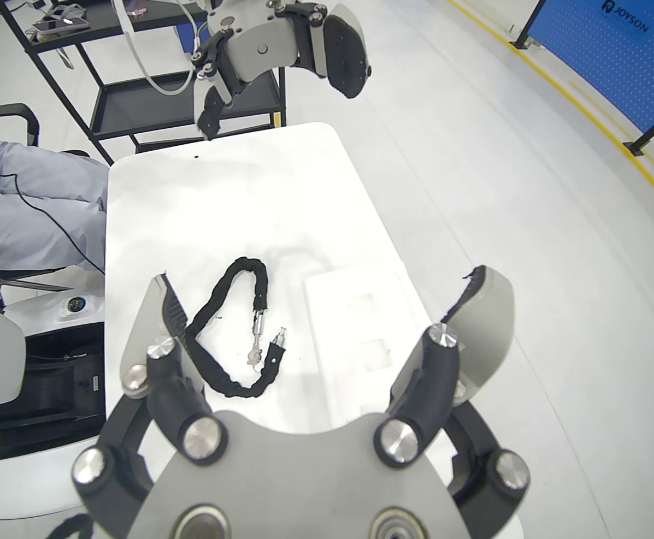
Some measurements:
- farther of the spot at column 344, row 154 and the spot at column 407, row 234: the spot at column 407, row 234
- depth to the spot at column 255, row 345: 46.8 centimeters
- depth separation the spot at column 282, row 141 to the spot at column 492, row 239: 65.6 centimeters
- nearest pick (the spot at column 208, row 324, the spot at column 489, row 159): the spot at column 208, row 324
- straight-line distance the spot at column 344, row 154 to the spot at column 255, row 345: 51.1 centimeters
